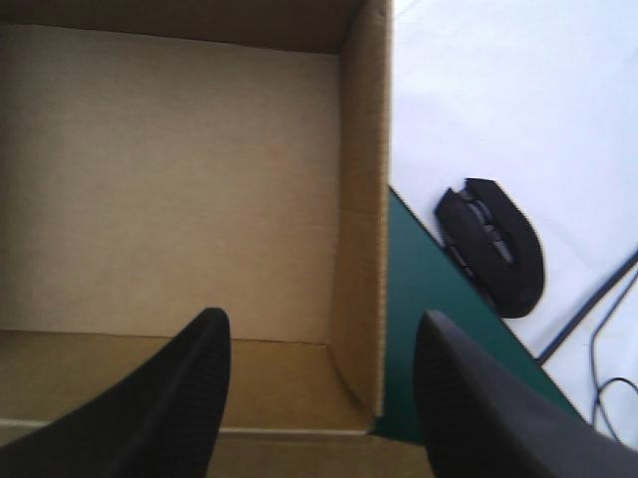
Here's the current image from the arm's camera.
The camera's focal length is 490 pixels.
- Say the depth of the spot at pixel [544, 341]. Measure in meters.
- 0.361 m
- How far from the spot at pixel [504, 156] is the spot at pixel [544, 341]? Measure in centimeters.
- 13.7 cm
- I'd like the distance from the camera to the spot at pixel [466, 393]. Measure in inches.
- 3.4 in
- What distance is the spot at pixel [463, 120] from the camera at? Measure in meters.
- 0.363 m
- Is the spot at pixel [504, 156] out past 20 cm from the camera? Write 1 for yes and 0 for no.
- 1
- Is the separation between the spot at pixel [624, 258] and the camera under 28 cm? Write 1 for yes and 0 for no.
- 0
